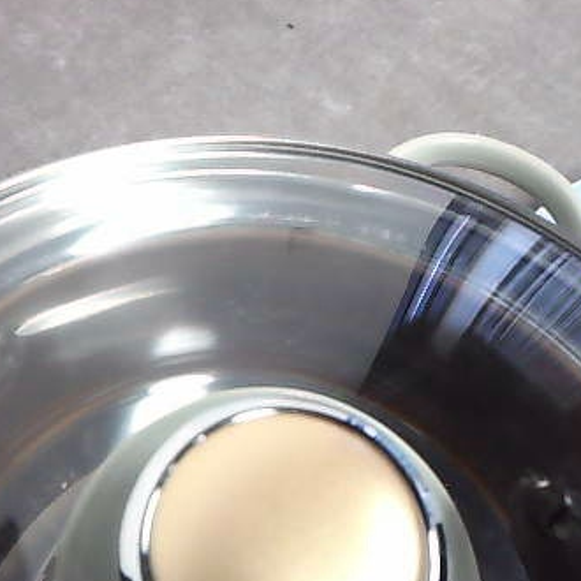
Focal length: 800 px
I need to move sideways to line up with the knob seen at column 287, row 562, and the move is 0.2 inches right.
The knob seen at column 287, row 562 is at a depth of 4.4 inches.
